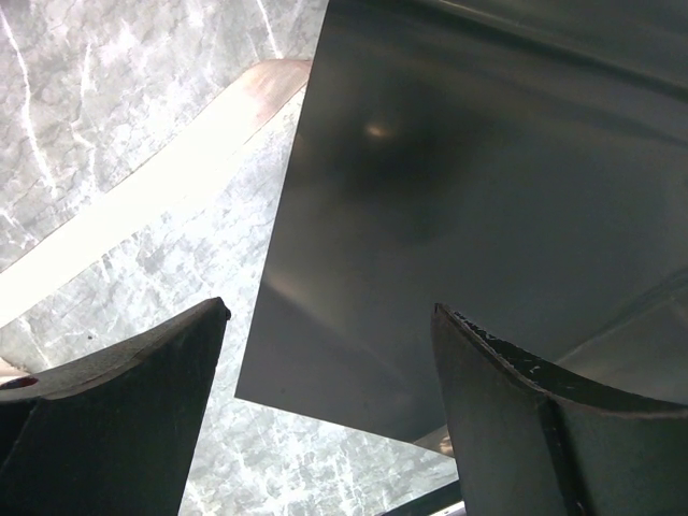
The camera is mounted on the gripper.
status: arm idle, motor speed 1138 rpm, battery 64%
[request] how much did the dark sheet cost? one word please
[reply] unknown
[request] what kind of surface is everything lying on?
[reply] a grey marble-patterned surface
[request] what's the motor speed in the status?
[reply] 1138 rpm
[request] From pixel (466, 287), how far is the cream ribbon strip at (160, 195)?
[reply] about 7.1 inches
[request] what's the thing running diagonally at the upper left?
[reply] a pale, shiny strip
